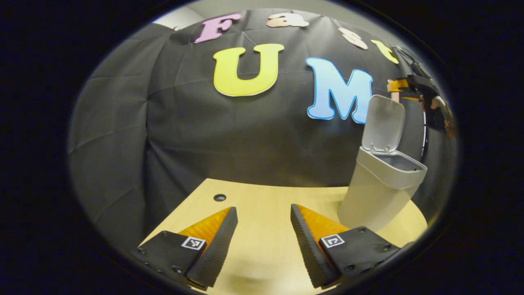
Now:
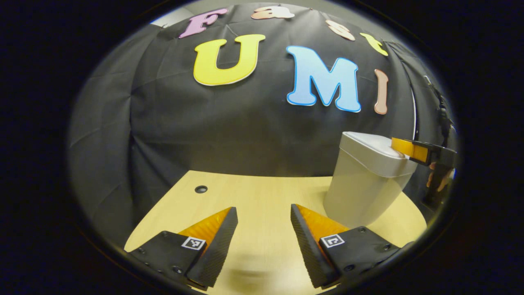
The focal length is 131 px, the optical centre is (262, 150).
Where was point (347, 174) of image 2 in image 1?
[361, 185]
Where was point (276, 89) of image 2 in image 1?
[296, 102]
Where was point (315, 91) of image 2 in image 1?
[333, 105]
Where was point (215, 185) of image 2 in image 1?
[233, 194]
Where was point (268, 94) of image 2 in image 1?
[289, 107]
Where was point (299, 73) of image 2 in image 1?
[318, 86]
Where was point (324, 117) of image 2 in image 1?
[342, 130]
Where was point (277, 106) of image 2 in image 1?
[297, 119]
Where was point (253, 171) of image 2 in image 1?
[271, 181]
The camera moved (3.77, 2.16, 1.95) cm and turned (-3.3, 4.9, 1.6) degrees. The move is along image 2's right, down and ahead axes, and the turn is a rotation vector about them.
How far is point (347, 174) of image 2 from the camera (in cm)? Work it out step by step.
Same point in image 1: (361, 185)
Lens distortion: too large to triangulate
Depth ≈ 29.9 cm
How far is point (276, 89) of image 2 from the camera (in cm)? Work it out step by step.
Same point in image 1: (296, 102)
Lens distortion: too large to triangulate
Depth ≈ 48.1 cm
